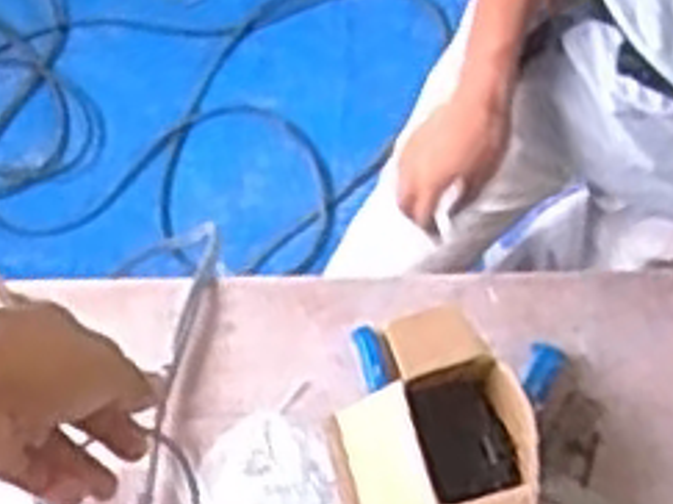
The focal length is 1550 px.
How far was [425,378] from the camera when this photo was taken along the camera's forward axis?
137.2 cm

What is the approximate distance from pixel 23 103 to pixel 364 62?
485 mm

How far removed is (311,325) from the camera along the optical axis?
145.0 centimetres

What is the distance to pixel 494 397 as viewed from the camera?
1.369 m

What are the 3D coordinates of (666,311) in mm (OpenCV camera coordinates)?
(308, 56, 1486)

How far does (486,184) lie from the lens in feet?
4.432

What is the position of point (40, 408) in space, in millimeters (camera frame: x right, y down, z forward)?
(-124, 65, 639)

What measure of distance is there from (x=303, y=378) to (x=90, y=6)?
97.2cm

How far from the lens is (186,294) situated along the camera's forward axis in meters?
1.425

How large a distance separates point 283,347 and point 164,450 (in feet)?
0.503

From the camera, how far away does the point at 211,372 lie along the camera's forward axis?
1.426 m

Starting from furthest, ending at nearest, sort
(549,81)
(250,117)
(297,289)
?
1. (250,117)
2. (297,289)
3. (549,81)

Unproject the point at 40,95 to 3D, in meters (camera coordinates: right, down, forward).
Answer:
(-0.420, -0.222, 2.169)

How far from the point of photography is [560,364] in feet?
4.725

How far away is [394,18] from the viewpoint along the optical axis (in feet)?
7.205

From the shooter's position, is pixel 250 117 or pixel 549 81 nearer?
pixel 549 81

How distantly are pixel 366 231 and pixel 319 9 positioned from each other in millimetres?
493

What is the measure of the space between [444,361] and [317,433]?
0.435ft

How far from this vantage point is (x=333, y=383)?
143.0 centimetres

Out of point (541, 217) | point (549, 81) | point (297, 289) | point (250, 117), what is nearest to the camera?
point (549, 81)

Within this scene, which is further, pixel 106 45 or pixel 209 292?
pixel 106 45

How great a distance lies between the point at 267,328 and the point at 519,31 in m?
0.376
